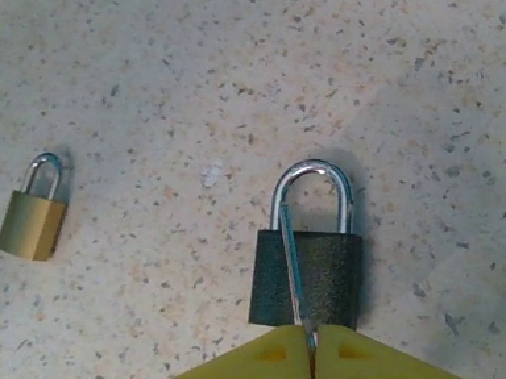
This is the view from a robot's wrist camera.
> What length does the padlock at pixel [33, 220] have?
4.2 cm
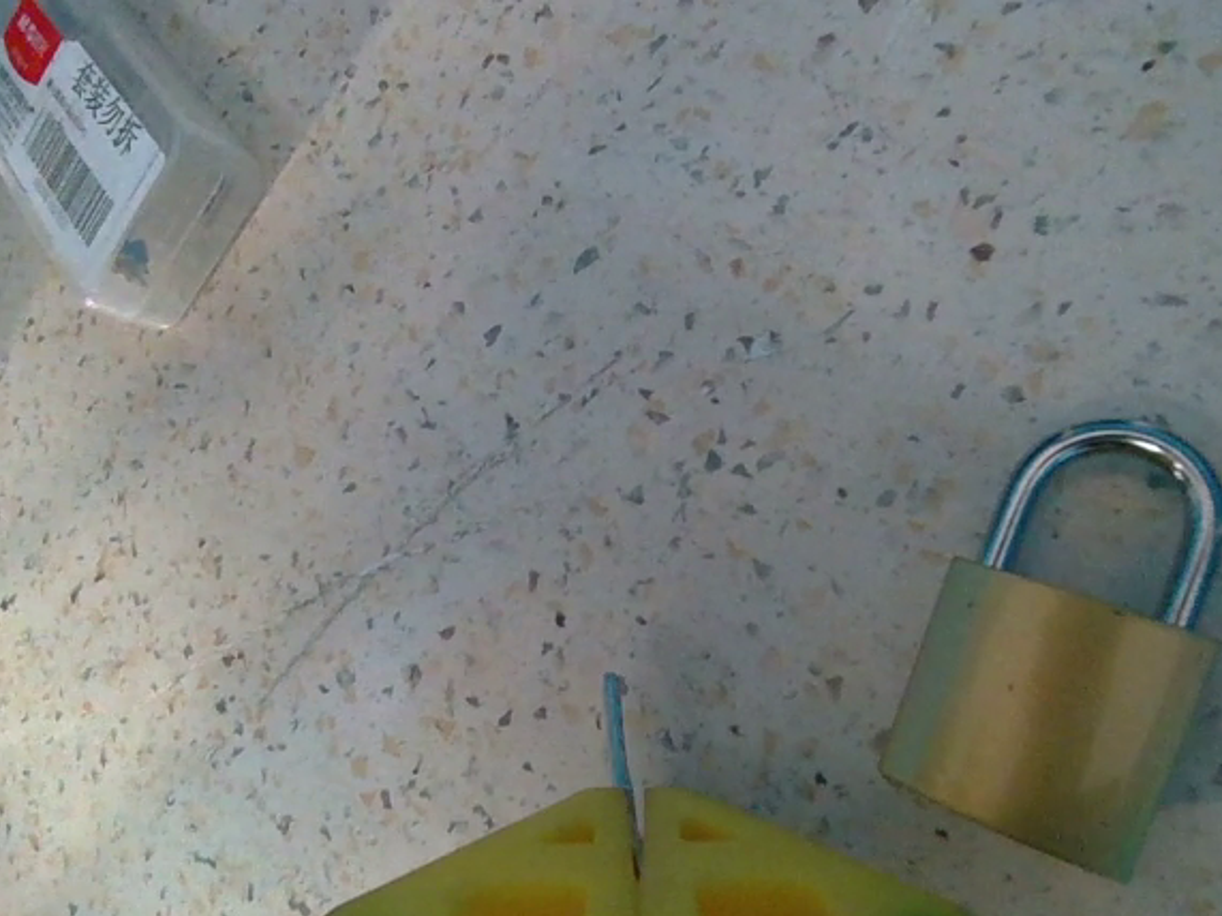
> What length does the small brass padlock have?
4.2 cm
